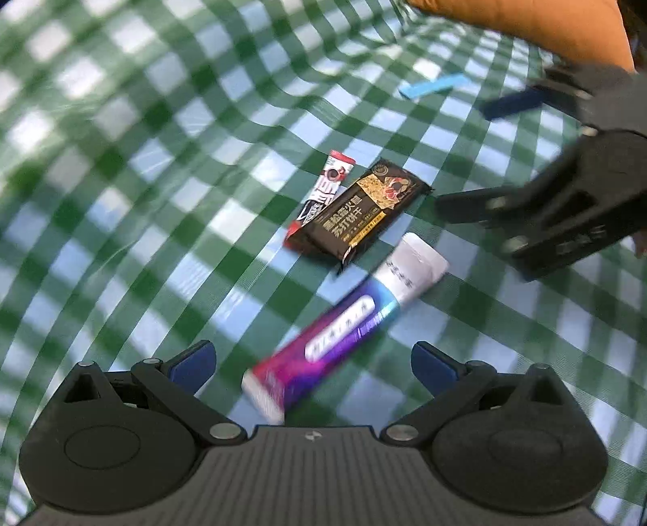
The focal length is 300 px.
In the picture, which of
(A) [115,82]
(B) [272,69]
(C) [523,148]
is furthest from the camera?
(B) [272,69]

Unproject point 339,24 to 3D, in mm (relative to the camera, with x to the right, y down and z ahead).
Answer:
(31, -325, 299)

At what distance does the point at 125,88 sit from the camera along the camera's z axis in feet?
0.591

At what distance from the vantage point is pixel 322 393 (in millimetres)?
172

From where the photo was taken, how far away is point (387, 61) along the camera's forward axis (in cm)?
30.3

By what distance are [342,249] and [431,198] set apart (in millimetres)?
87

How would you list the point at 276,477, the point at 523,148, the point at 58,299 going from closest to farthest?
the point at 276,477
the point at 58,299
the point at 523,148

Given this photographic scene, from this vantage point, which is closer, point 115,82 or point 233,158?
point 115,82

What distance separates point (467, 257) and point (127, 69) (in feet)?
1.018

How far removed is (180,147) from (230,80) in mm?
86

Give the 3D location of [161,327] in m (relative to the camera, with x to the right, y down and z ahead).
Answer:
(-0.121, 0.045, 0.213)

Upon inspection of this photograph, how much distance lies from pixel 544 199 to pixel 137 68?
299 mm

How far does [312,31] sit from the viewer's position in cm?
28.1

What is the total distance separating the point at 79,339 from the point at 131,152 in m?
0.174

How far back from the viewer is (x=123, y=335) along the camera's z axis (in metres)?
0.213

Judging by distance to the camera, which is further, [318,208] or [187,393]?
[318,208]

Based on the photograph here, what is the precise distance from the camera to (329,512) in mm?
38

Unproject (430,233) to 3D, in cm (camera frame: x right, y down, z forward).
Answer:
(8.4, -2.7, 20.6)

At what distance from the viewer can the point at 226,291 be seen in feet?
0.709

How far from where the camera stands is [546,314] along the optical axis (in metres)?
0.160

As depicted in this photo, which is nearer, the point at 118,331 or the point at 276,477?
the point at 276,477

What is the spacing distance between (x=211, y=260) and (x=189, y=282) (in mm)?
26

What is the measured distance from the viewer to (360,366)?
17.5cm
